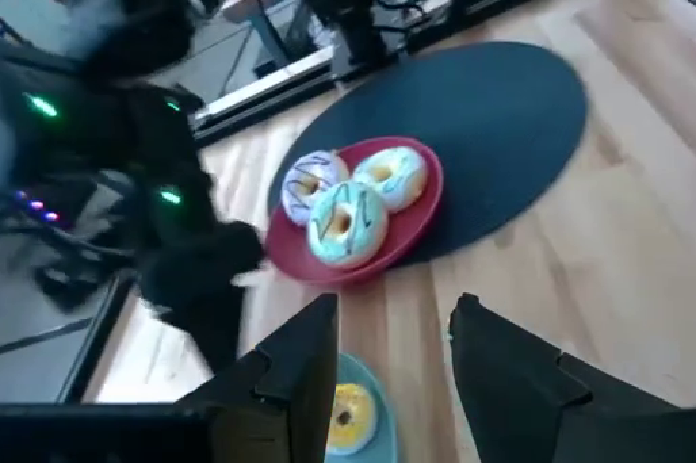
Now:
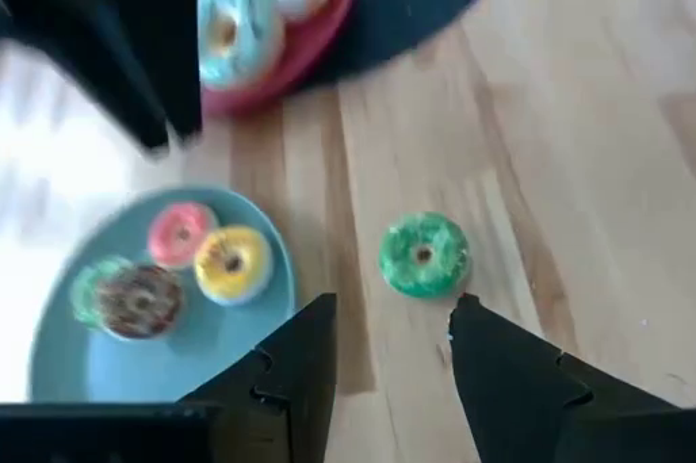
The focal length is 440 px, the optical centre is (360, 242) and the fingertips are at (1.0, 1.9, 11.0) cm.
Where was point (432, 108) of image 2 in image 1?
[513, 282]
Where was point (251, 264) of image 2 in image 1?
[358, 419]
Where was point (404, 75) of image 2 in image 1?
[486, 252]
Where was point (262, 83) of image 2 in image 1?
[367, 260]
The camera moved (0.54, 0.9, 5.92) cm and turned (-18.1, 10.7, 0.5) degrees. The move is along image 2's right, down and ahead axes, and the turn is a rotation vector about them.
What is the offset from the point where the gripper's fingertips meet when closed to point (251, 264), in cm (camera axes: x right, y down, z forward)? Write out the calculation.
Same point in image 1: (358, 419)
Lens distortion: small
Without the rotation = (358, 419) rotated by (18.1, -10.7, -0.5) degrees = (278, 273)
Parallax in x = 278 - 251 = 27 px
Pixels from centre = 278 - 360 = -82 px
Depth = (focal length * move right - pixels from centre * move ahead) / parallax = (440 * 0.54 - (-82) * 5.92) / 27 = (237.6 - (-485.44)) / 27 = 723.04 / 27 = 26.8 cm
Right of the camera = (x - centre x) * depth / focal length = (251 - 360) * 26.8 / 440 = -6.6 cm
Down from the camera = (y - centre y) * depth / focal length = (264 - 242) * 26.8 / 440 = 1.3 cm
Offset = (right, down, depth) - fingertips = (-6.6, 1.3, 26.8) - (1.0, 1.9, 11.0) = (-7.6, -0.6, 15.8) cm
Between the fingers? no
